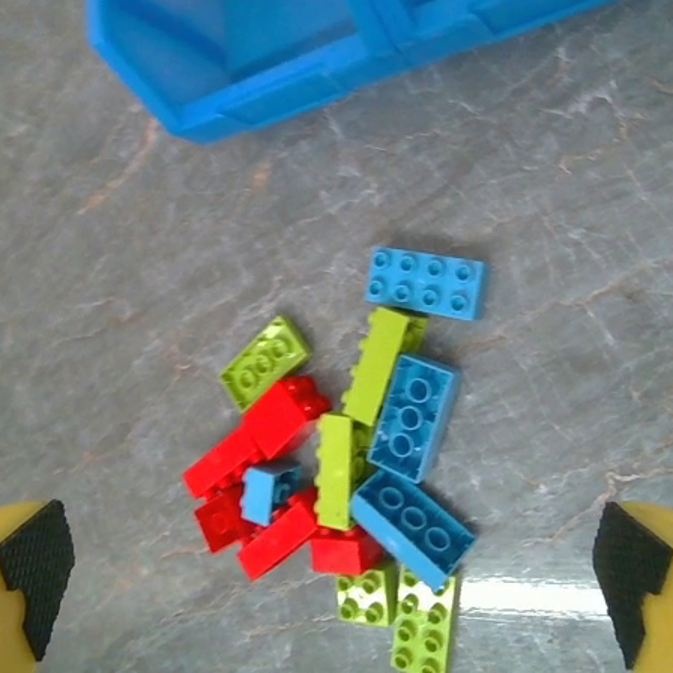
After img = np.fliplr(img), which side of the green brick located at 278,350 is the light-blue studded plastic brick located at 418,403 on, right or left? left
If you removed whichever of the green brick located at 278,350 or the light blue studded plastic brick located at 428,283 is further right in the image, which would remain? the green brick
If the left side of the image is trimmed away right up to the gripper, is the light-blue studded plastic brick located at 418,403 removed? no
